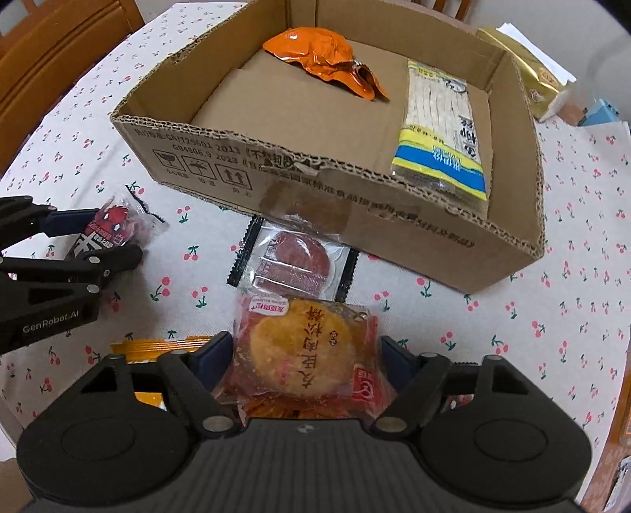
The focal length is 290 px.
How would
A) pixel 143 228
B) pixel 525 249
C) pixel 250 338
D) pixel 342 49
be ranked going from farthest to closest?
pixel 342 49 → pixel 143 228 → pixel 250 338 → pixel 525 249

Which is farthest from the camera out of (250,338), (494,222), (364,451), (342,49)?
(342,49)

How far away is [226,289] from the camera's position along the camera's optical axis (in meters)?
0.183

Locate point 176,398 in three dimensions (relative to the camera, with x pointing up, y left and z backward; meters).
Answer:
(-0.033, 0.033, -0.065)

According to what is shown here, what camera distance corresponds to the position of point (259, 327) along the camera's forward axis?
0.150 m

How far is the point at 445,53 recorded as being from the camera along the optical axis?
22.2 centimetres

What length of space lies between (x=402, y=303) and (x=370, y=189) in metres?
0.091

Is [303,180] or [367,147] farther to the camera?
[367,147]

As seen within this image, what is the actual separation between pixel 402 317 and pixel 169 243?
0.166 m

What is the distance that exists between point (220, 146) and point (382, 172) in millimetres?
114

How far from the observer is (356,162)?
0.638ft

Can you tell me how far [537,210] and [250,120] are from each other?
0.206 m

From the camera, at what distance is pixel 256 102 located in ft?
0.692

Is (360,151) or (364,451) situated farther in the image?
(360,151)

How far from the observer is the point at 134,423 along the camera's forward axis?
5.0 cm

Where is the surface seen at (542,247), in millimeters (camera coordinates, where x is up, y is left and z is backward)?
(11, -116, -108)

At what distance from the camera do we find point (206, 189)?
18.4 cm

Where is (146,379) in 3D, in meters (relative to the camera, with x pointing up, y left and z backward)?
(-0.034, 0.049, -0.078)

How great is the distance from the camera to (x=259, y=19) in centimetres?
20.7

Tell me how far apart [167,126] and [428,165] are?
15.6 centimetres

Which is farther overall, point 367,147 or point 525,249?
point 367,147

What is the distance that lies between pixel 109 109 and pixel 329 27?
0.263 m

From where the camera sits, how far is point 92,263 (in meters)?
0.133
